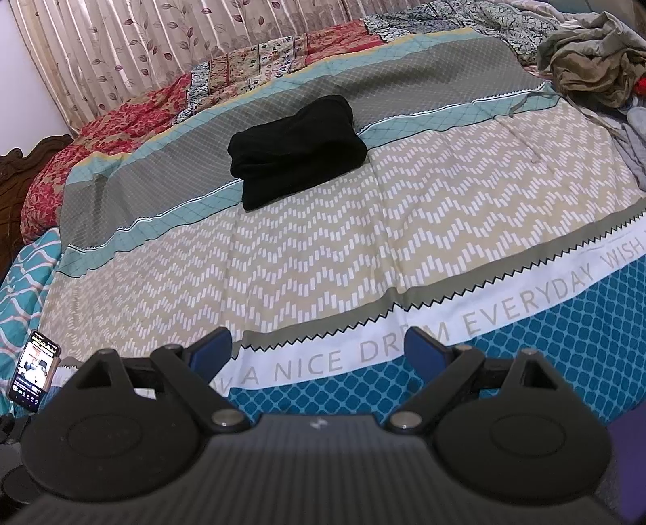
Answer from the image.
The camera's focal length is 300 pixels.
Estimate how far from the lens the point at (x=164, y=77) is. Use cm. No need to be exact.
108

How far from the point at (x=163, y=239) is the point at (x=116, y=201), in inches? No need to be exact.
13

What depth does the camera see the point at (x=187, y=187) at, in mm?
616

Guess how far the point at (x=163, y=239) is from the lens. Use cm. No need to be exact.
50

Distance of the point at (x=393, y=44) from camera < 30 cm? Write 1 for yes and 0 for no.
0

